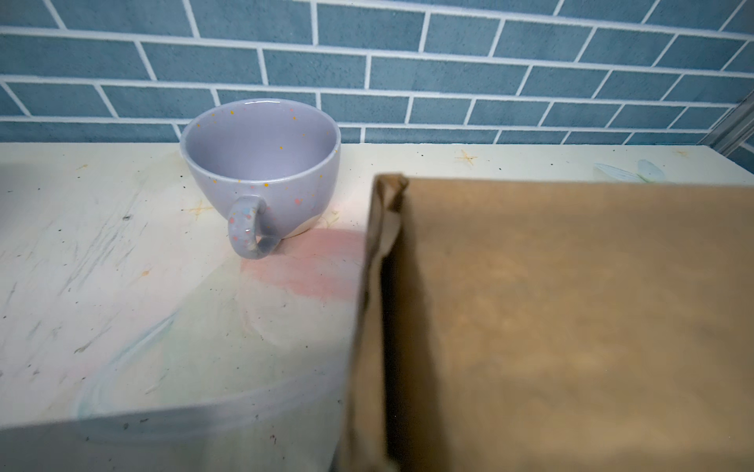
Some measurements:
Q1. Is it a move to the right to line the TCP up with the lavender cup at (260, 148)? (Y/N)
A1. N.

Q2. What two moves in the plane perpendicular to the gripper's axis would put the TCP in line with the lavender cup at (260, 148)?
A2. Left by 10.2cm; up by 6.0cm.

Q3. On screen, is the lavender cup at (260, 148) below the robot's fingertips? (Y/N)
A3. N.

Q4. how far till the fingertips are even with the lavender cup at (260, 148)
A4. 22.0cm.

